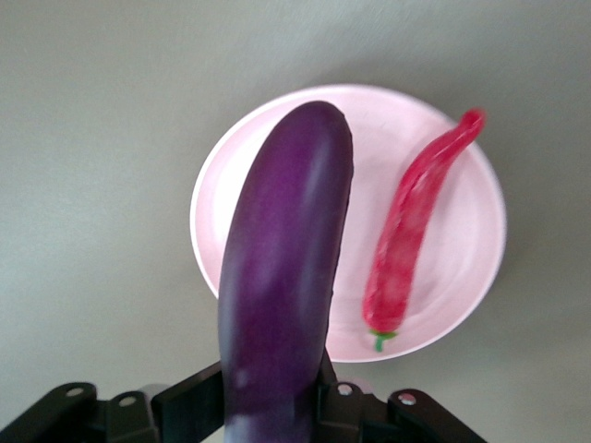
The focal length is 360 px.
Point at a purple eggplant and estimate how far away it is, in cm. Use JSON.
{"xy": [282, 251], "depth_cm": 10.1}
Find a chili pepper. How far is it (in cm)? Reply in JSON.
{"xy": [386, 294], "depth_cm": 23.4}
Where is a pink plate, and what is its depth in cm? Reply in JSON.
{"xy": [392, 125], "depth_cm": 20.5}
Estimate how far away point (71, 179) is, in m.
0.261
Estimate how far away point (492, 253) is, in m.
0.214
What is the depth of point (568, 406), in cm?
28.6
